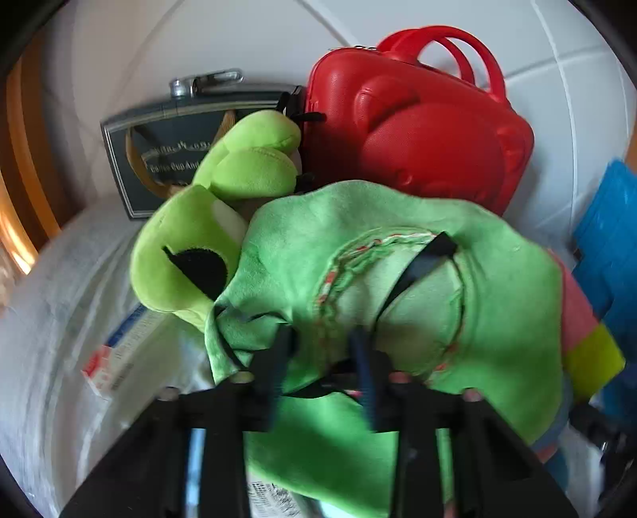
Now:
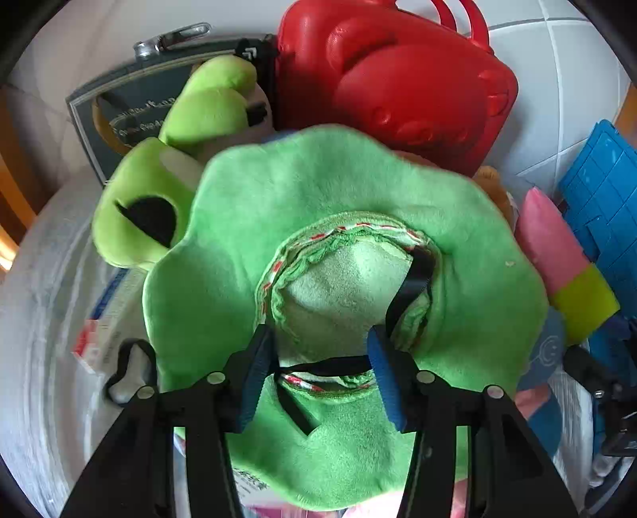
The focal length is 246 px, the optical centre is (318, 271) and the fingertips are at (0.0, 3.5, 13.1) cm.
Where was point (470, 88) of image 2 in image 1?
[488, 146]
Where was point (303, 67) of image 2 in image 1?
[331, 126]
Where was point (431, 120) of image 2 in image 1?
[452, 181]
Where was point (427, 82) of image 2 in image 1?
[450, 141]
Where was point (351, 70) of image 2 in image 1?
[377, 130]
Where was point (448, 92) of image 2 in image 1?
[470, 150]
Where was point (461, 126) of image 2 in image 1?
[480, 185]
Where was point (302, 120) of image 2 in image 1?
[331, 178]
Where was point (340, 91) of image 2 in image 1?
[366, 151]
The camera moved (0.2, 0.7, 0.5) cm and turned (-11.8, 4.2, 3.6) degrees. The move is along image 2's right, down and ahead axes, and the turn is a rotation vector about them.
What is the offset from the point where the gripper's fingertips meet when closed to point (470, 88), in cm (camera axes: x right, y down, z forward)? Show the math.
Same point in image 1: (488, 146)
Lens distortion: too large to triangulate
Depth by eye ≈ 14.9 cm
Right of the camera ≈ 14.4 cm
Down from the camera ≈ -17.3 cm
Offset = (right, down, depth) - fingertips = (14.4, -17.3, 14.9) - (0.0, 3.5, 13.1) = (14.4, -20.8, 1.8) cm
Would the fingertips close on that exact spot? no
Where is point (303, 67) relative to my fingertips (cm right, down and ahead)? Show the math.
Same point in image 1: (331, 126)
Lens distortion: too large to triangulate
Depth by eye ≈ 15.4 cm
Right of the camera ≈ -1.3 cm
Down from the camera ≈ -17.2 cm
Offset = (right, down, depth) - fingertips = (-1.3, -17.2, 15.4) - (0.0, 3.5, 13.1) = (-1.3, -20.7, 2.3) cm
Would the fingertips close on that exact spot? no
